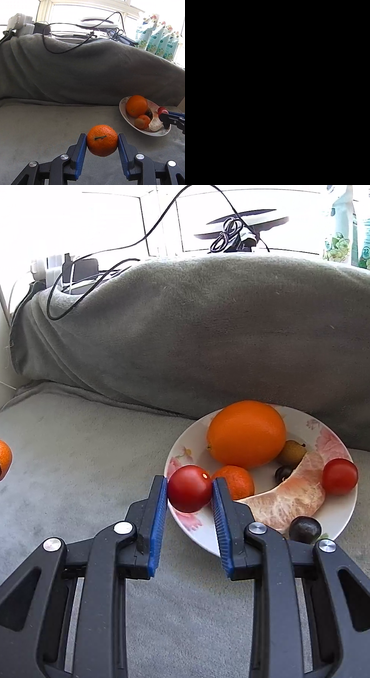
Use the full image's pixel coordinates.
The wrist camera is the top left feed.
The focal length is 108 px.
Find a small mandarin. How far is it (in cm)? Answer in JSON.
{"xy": [102, 140], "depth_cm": 10.4}
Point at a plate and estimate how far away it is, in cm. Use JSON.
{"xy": [144, 131], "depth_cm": 26.1}
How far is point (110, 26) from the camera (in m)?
0.410
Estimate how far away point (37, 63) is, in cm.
20.9
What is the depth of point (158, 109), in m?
0.326
